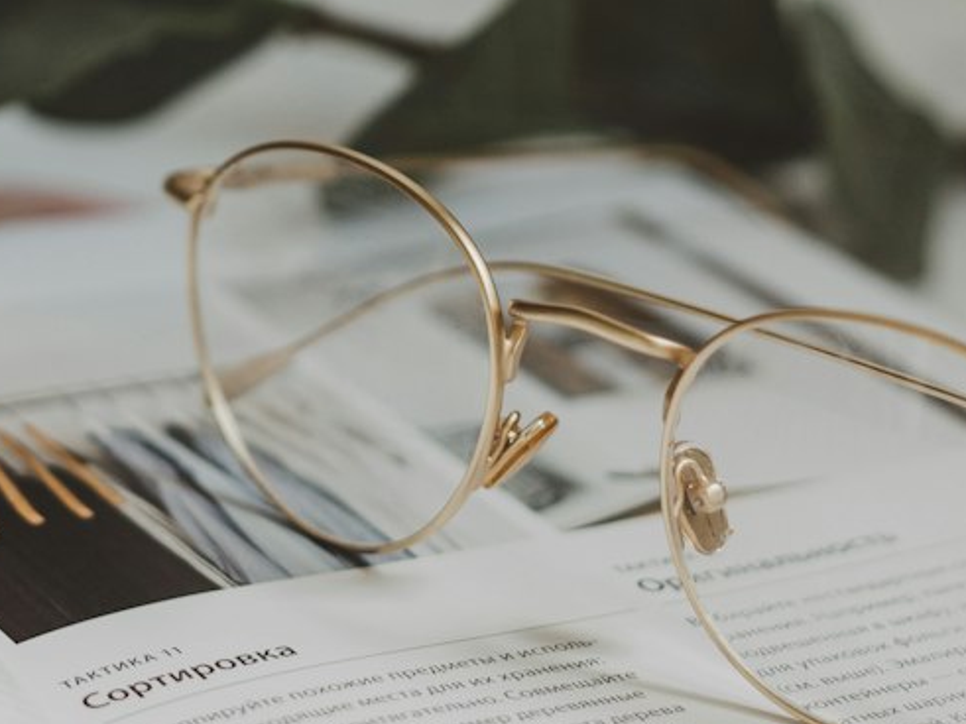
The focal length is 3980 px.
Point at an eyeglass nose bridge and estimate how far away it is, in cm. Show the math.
Position in the image: (581, 321)
Opposite edges: (500, 321), (683, 345)
Apparent size = √((683 - 500)² + (345 - 321)²) = 185 px
Physical size ≈ 2.0 cm
Depth = focal length · physical size / apparent size = 3980 · 2.0 / 185 = 43.0 cm
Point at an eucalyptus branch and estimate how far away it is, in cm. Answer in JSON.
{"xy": [565, 24], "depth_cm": 50.3}
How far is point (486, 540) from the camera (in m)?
0.422
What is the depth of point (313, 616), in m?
0.403
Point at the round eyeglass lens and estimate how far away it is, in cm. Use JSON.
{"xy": [878, 526], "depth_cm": 42.9}
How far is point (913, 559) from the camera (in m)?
0.422
